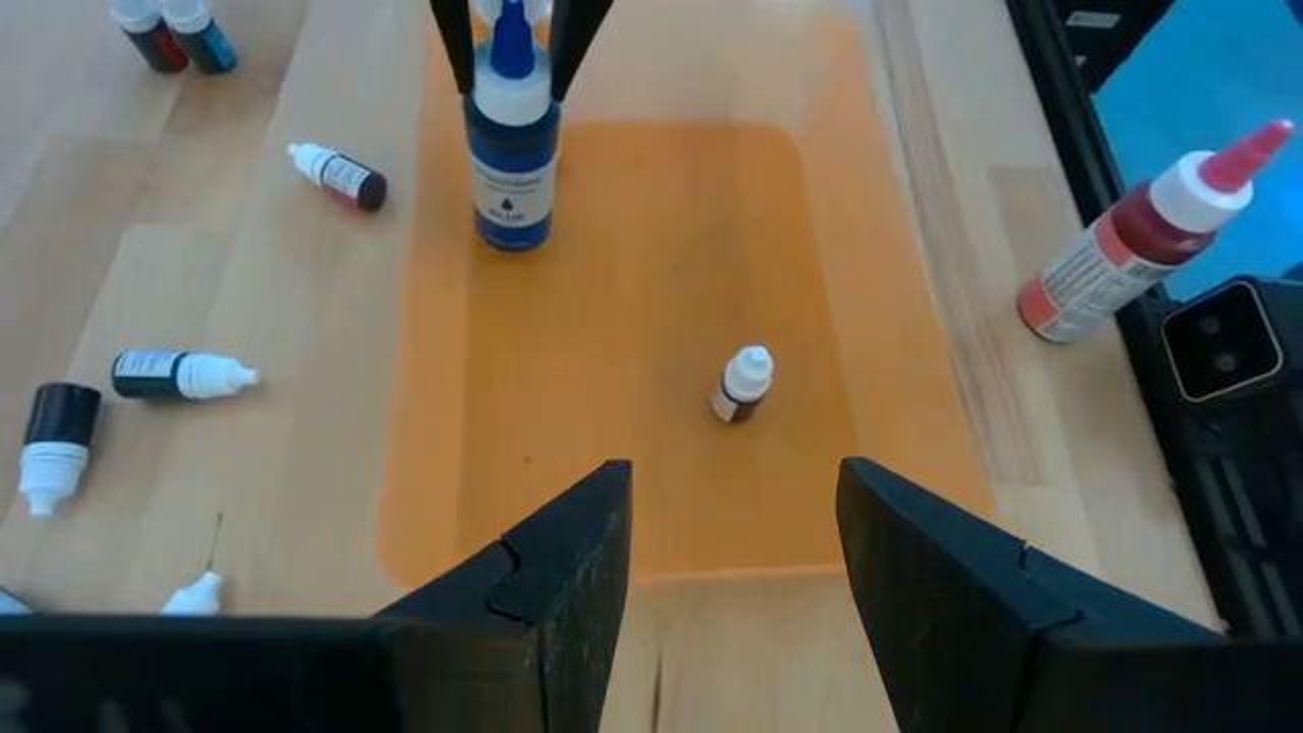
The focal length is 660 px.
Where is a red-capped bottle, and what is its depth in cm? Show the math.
Pixel: (1155, 227)
Opposite edges: (1135, 190), (1186, 261)
Size in pixels = √((1186 - 1135)² + (261 - 190)²) = 87 px
True size ≈ 3.4 cm
Distance from the camera = focal length · true size / size in pixels = 660 · 3.4 / 87 = 25.8 cm
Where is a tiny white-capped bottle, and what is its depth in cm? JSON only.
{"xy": [748, 373], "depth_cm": 24.7}
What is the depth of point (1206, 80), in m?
1.806
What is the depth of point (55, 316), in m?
0.271
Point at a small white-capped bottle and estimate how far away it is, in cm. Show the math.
Pixel: (66, 406)
Opposite edges: (42, 515), (70, 384)
Size in pixels = √((70 - 42)² + (515 - 384)²) = 134 px
True size ≈ 4.8 cm
Distance from the camera = focal length · true size / size in pixels = 660 · 4.8 / 134 = 23.6 cm
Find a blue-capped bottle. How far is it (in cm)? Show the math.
Pixel: (514, 113)
Opposite edges: (467, 125), (558, 125)
Size in pixels = 558 - 467 = 91 px
True size ≈ 3.3 cm
Distance from the camera = focal length · true size / size in pixels = 660 · 3.3 / 91 = 23.9 cm
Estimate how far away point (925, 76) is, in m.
0.389
